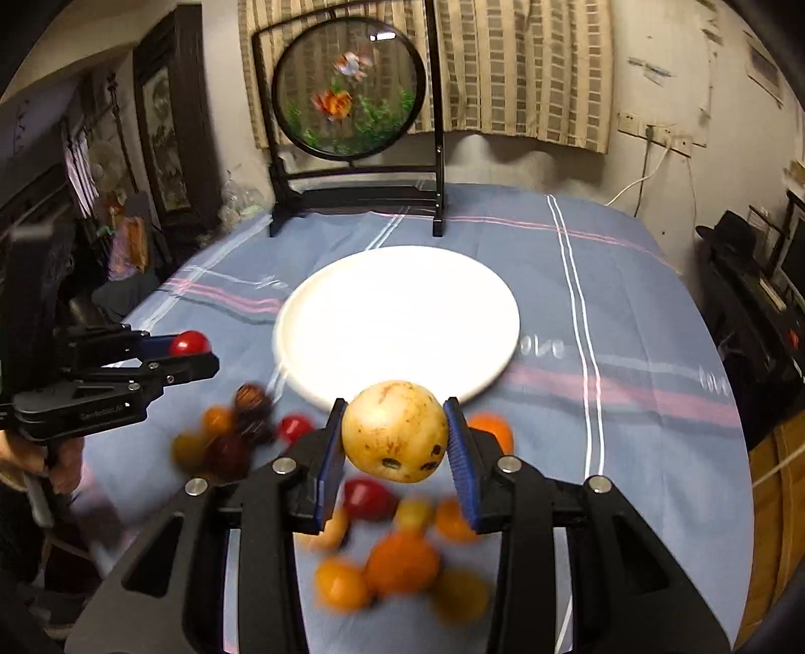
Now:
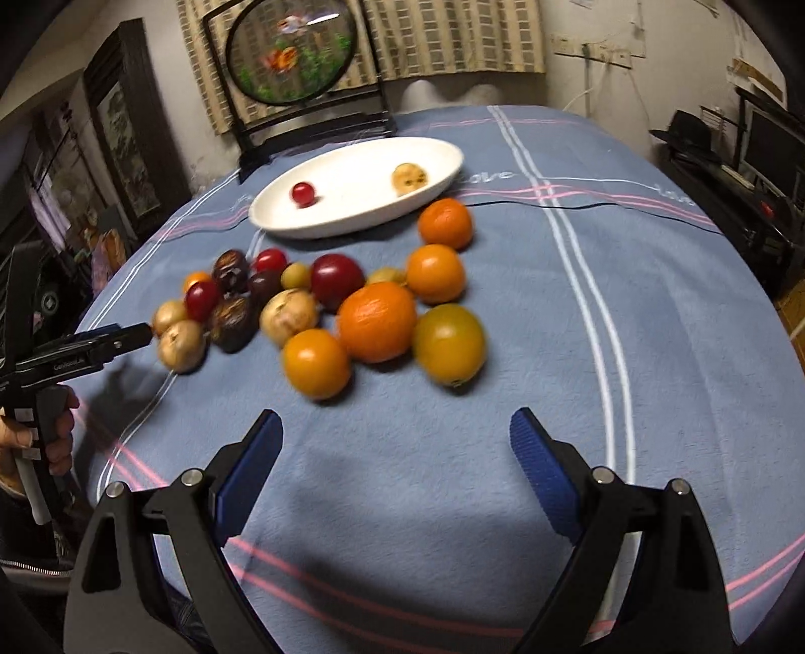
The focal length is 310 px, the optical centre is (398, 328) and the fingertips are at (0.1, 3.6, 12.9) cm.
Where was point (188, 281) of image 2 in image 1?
[209, 423]
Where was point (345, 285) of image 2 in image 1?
[375, 510]
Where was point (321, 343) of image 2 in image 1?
[350, 579]
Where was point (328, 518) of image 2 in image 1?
out of view
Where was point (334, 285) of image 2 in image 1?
[365, 511]
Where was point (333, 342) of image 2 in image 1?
[359, 576]
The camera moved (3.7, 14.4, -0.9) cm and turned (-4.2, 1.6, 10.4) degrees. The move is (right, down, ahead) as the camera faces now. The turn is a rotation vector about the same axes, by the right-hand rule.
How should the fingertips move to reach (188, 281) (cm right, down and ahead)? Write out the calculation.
Same point in image 1: (209, 423)
Lens distortion: too large to triangulate
Depth by eye ≈ 25.1 cm
Right of the camera ≈ -20.6 cm
Down from the camera ≈ -4.6 cm
Offset = (right, down, depth) − fingertips = (-20.6, -4.6, 25.1) − (0.1, 3.6, 12.9) = (-20.7, -8.2, 12.2) cm
Between the fingers? no
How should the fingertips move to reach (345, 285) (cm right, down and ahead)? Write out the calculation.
Same point in image 1: (375, 510)
Lens distortion: too large to triangulate
Depth by eye ≈ 19.4 cm
Right of the camera = (x − centre x) × depth ÷ focal length = (345 − 398) × 19.4 ÷ 310 = -3.3 cm
Down from the camera = (y − centre y) × depth ÷ focal length = (285 − 328) × 19.4 ÷ 310 = -2.7 cm
Offset = (right, down, depth) − fingertips = (-3.3, -2.7, 19.4) − (0.1, 3.6, 12.9) = (-3.4, -6.3, 6.5) cm
Between the fingers? no
